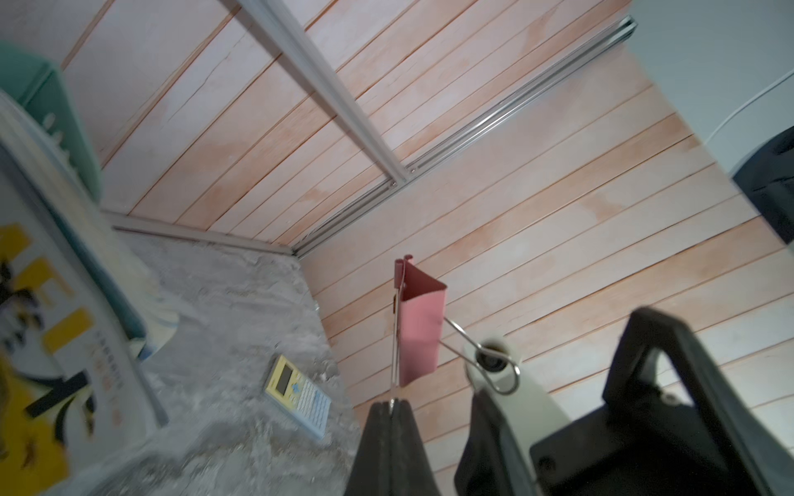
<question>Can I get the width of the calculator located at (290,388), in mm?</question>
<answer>78 mm</answer>
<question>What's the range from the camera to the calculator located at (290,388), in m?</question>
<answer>0.54 m</answer>
